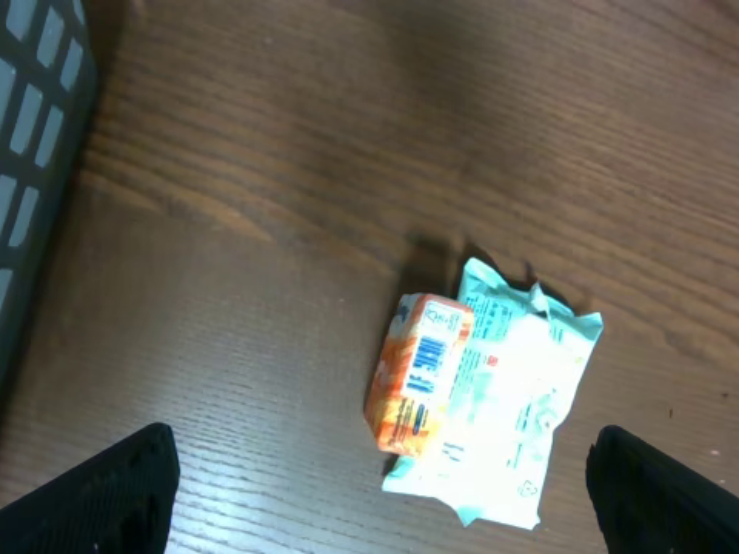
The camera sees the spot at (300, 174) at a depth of 11.0 in.
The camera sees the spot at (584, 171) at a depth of 11.8 in.
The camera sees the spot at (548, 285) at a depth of 11.5 in.
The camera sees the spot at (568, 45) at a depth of 11.9 in.
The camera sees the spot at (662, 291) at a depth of 11.9 in.
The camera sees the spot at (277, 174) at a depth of 11.0 in.
